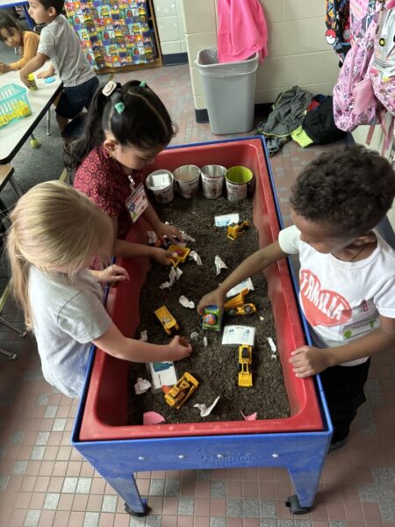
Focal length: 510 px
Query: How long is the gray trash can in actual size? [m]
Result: Approximately 0.47 m.
